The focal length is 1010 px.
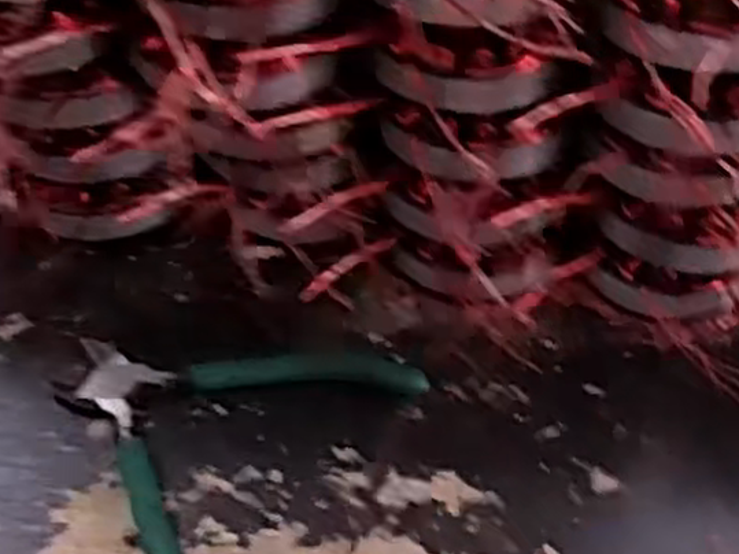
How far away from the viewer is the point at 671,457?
1.351 ft

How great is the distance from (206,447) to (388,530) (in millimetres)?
85

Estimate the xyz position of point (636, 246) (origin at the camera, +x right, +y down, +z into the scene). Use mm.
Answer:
(118, -13, 429)

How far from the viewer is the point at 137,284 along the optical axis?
49.3 centimetres

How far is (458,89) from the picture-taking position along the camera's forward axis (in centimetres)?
39.9

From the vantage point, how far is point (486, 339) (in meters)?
0.450

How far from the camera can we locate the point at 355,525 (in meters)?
0.404

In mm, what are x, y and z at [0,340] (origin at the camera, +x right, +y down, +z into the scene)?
(-157, 28, 475)

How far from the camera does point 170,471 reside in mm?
423

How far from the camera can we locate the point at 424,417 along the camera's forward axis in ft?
1.421

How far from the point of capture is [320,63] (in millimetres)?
425

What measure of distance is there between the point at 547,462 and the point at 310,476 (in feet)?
0.319

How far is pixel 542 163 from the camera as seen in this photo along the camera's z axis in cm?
42.6

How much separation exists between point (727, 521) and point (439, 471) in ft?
0.392

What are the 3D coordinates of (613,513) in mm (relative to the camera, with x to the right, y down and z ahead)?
(100, 96, 399)
